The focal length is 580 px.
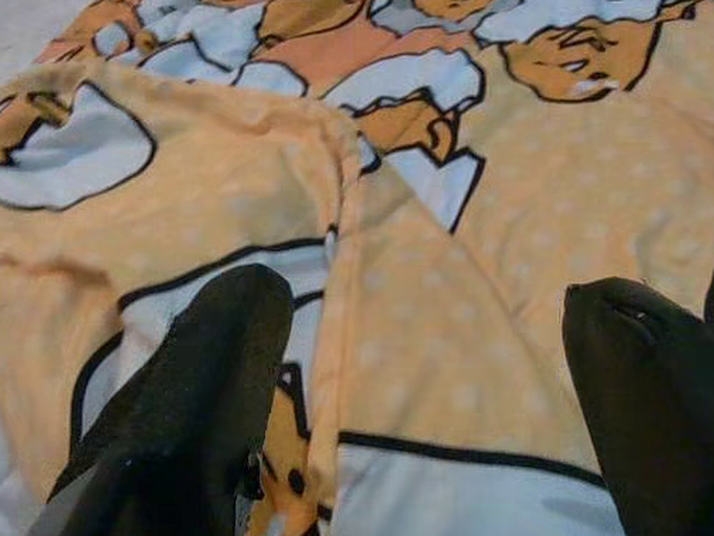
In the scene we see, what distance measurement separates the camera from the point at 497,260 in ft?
1.038

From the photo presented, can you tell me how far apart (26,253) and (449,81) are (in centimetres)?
31.9

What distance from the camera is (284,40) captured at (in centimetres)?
58.4

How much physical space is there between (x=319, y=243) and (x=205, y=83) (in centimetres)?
22.5

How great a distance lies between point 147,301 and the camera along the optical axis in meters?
0.285

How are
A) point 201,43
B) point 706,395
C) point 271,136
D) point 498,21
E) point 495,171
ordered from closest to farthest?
point 706,395 → point 495,171 → point 271,136 → point 498,21 → point 201,43

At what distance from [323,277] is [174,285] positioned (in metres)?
0.075

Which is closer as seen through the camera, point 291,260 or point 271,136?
point 291,260

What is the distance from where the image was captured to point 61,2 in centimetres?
91.7

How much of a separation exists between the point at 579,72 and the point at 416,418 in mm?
302

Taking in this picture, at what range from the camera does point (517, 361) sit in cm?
27.4

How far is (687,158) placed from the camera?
32.9cm

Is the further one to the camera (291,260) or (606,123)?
(606,123)

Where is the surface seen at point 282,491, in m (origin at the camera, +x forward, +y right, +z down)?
(0.261, -0.033, 0.100)

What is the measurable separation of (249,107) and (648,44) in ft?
1.010

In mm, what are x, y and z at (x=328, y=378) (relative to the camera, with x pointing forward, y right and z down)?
(266, -13, 51)

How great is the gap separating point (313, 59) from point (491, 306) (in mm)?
338

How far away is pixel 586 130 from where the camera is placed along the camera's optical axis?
0.371 metres

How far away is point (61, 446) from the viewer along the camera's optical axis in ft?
0.961

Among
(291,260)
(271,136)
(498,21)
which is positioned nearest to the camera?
(291,260)

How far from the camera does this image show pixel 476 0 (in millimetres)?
555

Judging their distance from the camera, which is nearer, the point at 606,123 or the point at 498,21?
the point at 606,123

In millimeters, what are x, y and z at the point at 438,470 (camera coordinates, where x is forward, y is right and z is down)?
(240, 34, 84)
